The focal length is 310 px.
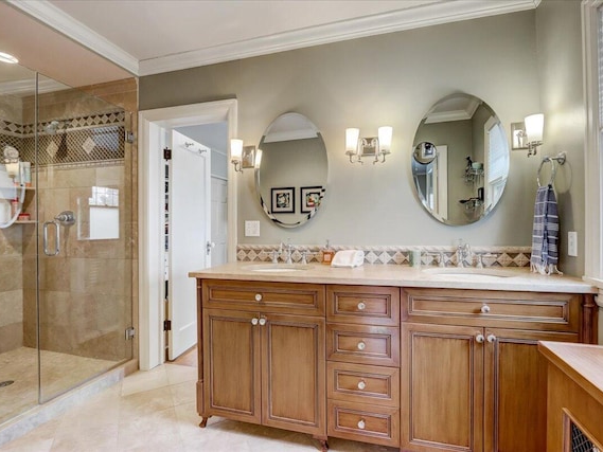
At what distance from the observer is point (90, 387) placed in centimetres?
230

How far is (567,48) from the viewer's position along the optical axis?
5.05ft

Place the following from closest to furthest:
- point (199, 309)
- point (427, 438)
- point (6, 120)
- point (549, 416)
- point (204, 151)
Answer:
1. point (549, 416)
2. point (427, 438)
3. point (199, 309)
4. point (6, 120)
5. point (204, 151)

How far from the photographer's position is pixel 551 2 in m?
1.68

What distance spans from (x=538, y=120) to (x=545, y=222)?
23.4 inches

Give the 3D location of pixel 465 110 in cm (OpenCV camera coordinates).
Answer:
(107, -75, 198)

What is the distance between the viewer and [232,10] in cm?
201

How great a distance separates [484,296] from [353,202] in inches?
40.6

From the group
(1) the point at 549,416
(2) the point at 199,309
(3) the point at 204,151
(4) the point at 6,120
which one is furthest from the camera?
(3) the point at 204,151

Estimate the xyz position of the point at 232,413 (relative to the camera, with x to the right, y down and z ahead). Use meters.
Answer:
(-0.39, 1.08, 1.80)

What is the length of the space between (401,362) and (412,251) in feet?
2.42

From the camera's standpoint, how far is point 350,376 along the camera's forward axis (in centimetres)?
159

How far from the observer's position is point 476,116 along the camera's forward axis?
1.97 m

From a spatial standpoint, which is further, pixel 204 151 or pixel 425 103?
pixel 204 151

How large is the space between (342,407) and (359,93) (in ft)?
6.45

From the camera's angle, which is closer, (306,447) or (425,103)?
(306,447)

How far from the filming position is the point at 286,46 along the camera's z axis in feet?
7.56

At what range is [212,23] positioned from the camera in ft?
7.06

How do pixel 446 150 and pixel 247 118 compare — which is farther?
pixel 247 118

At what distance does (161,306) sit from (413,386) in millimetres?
2170

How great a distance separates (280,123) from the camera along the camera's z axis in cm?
235

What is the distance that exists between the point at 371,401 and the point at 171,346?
1987 millimetres

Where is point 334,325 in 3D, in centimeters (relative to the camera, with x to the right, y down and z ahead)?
(17, 52, 161)
